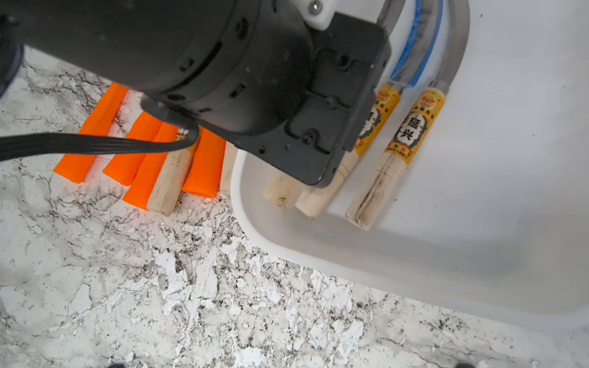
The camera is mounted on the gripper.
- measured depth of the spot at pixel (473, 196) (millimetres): 280
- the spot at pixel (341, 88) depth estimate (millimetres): 142
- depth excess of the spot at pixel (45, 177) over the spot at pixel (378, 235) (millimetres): 73
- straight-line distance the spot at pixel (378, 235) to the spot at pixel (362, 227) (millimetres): 22
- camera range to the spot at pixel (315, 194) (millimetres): 281
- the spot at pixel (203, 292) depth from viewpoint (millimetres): 295
